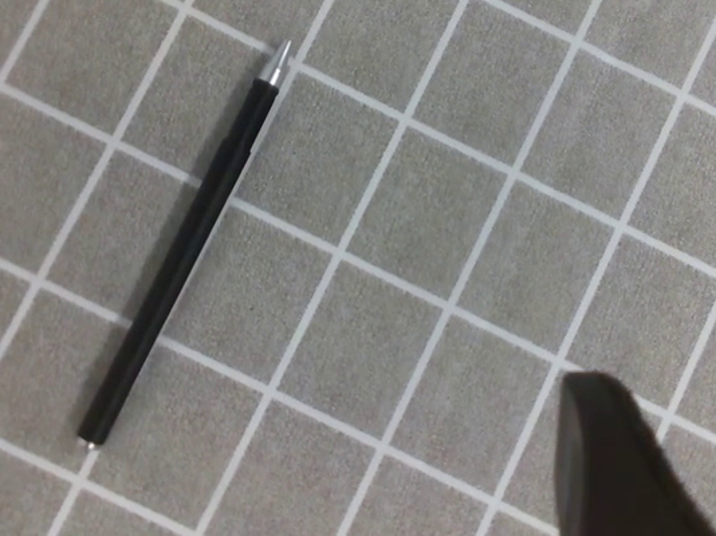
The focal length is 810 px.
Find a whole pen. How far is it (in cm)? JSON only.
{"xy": [185, 241], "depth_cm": 25.8}
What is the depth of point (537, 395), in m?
0.260
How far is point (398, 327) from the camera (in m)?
0.260
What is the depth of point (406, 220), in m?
0.264
